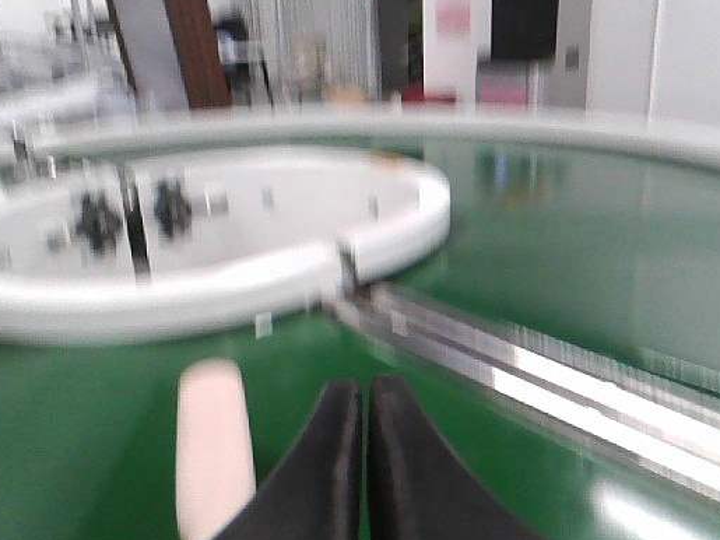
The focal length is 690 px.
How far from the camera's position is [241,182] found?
3.738ft

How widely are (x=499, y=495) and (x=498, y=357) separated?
0.17 metres

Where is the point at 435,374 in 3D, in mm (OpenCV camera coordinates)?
(58, 80, 534)

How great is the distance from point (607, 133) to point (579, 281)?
28.28 inches

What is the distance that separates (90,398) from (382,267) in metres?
0.31

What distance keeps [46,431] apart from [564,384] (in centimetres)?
36.7

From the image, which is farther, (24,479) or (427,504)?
(24,479)

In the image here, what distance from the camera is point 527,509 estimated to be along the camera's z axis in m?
0.39

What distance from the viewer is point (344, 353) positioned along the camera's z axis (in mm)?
574

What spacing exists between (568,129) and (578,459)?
1073 millimetres

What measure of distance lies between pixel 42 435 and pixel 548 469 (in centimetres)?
33.4

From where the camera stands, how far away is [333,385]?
110mm

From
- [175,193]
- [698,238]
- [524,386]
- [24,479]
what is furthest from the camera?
[175,193]

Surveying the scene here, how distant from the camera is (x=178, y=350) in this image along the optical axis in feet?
1.94

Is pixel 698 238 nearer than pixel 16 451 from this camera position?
No

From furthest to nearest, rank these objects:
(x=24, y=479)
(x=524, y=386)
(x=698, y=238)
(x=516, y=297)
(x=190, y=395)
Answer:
(x=698, y=238)
(x=516, y=297)
(x=524, y=386)
(x=24, y=479)
(x=190, y=395)

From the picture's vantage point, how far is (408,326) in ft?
2.02

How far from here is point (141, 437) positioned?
471 millimetres

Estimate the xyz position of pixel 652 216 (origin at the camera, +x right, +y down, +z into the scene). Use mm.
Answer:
(373, -69, 887)

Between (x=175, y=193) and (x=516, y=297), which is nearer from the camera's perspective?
(x=516, y=297)

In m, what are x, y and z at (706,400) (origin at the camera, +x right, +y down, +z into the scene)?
(0.237, 0.089, 0.480)

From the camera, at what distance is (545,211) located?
93.4 centimetres

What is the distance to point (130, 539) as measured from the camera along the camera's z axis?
381 millimetres
